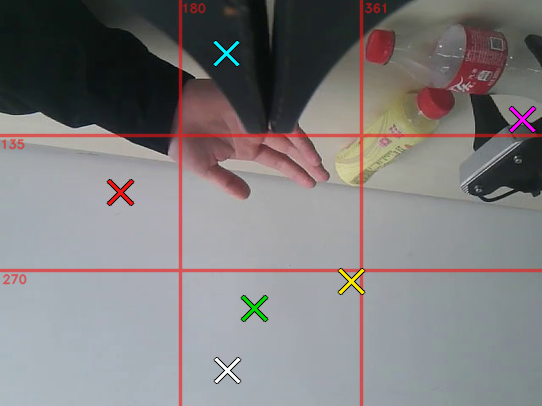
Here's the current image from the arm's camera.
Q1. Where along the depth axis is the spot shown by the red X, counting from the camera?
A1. 27.6 inches.

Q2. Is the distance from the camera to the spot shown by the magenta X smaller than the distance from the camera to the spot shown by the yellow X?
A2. Yes.

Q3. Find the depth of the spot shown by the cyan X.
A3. 3.0 inches.

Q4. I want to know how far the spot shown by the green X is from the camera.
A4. 26.4 inches.

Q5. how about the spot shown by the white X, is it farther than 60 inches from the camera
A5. No.

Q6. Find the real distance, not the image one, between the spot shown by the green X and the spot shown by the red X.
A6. 11.6 inches.

